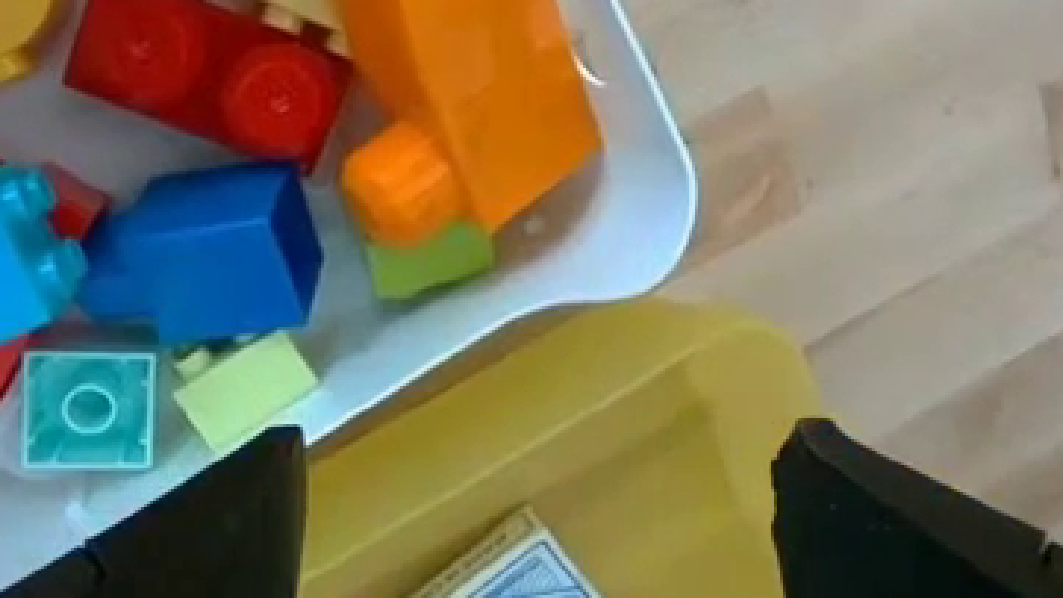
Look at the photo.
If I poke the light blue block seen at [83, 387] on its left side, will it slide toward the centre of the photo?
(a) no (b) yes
(b) yes
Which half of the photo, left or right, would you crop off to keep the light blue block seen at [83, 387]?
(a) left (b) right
(b) right
